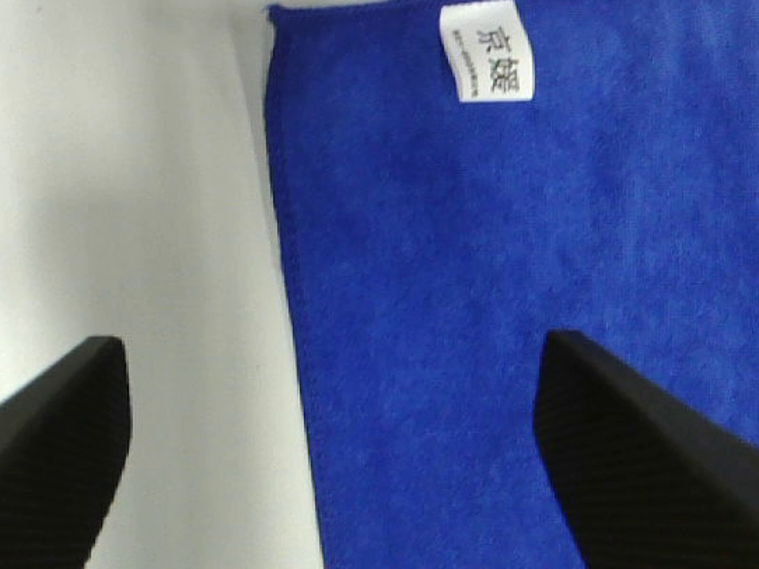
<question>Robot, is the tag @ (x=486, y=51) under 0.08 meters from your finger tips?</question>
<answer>no</answer>
